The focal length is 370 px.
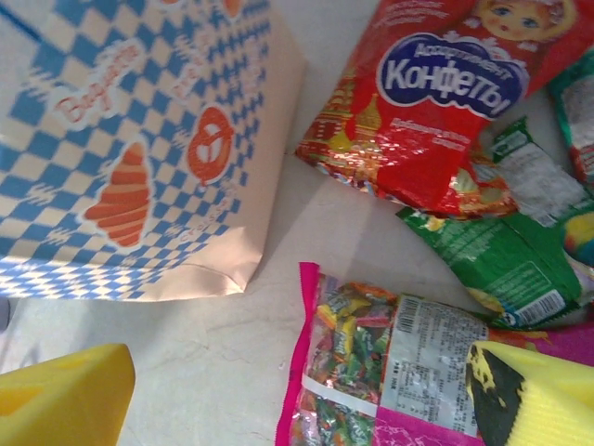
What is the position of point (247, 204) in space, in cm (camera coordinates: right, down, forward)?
(-3.9, -1.7, 31.4)

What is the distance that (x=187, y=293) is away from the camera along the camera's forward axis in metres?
0.37

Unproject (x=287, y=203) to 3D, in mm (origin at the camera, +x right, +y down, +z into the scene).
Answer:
(-6, -23, 398)

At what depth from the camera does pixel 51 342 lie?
483 millimetres

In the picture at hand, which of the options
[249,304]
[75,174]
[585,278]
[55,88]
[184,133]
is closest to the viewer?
[55,88]

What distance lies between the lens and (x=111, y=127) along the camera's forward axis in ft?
0.60

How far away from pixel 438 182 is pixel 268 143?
0.494ft

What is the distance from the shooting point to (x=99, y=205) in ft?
0.66

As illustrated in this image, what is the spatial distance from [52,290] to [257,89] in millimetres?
218

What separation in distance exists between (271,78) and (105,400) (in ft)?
0.98

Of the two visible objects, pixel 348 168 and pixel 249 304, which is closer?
pixel 348 168

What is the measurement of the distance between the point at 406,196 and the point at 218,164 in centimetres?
15.8

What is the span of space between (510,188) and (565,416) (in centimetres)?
28.3

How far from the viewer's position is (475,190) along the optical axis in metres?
0.26

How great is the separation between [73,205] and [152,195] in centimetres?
4.5

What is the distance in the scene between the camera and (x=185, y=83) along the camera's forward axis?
216 millimetres

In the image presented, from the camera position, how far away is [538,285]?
10.32 inches

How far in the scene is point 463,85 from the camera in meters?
0.26

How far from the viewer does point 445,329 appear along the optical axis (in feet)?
0.90

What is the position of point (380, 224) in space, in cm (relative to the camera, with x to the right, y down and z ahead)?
(8.6, 0.0, 35.6)

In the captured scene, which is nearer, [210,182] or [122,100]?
[122,100]

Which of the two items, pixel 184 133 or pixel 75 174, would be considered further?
pixel 184 133

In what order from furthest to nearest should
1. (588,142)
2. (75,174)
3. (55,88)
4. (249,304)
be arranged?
(249,304), (588,142), (75,174), (55,88)
